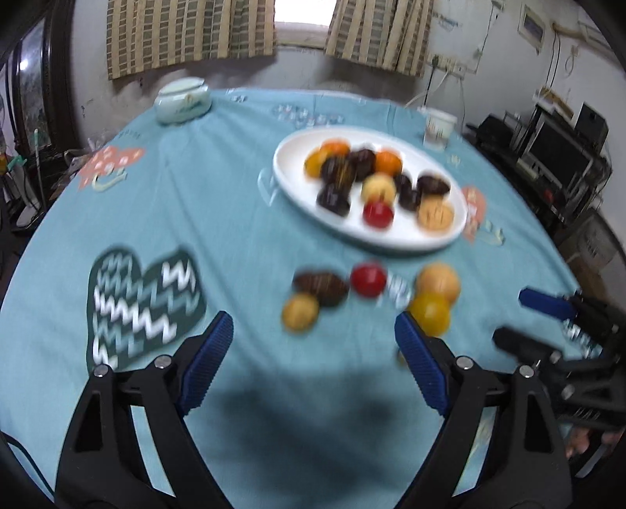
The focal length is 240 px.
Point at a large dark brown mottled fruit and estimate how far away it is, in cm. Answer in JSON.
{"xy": [327, 287], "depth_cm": 17.3}
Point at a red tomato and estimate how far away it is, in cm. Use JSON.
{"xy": [368, 278], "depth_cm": 19.1}
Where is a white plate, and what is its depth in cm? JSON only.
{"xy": [309, 140], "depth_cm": 32.9}
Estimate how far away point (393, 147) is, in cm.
36.0
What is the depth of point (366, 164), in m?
0.268
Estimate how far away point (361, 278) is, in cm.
19.2
